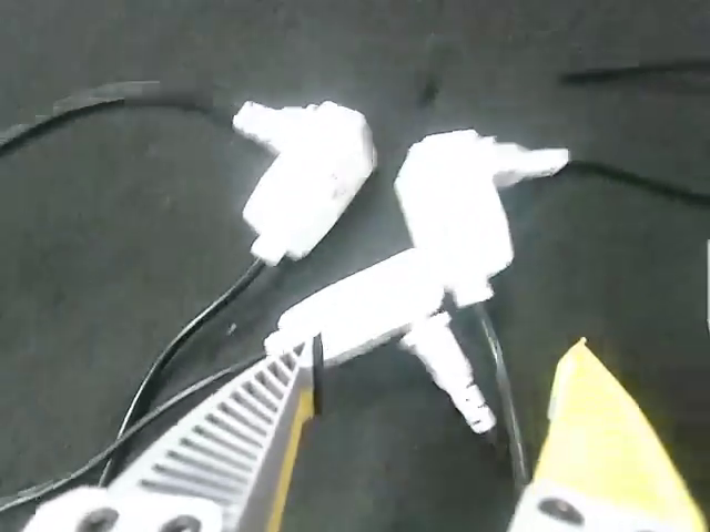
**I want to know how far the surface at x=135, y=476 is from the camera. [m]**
0.079 m.

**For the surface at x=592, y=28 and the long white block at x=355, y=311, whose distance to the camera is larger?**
The surface at x=592, y=28.

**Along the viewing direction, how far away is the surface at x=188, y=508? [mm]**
70 mm.

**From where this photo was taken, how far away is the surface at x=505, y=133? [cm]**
19.8 cm.

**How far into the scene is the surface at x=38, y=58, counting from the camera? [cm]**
23.5 cm.

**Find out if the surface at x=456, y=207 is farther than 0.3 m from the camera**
No.

